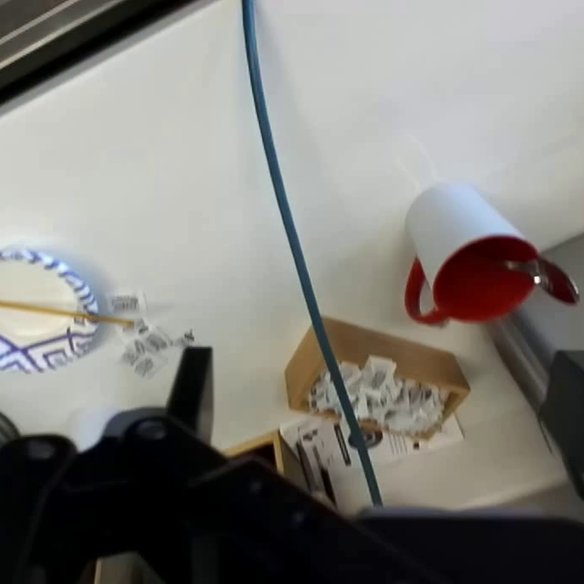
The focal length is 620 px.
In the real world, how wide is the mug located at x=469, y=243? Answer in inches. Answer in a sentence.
A gripper closing on the mug located at x=469, y=243 needs an opening of about 3.9 inches.
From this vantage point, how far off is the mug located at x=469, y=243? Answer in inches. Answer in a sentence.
The mug located at x=469, y=243 appears at a camera distance of 20.1 inches.
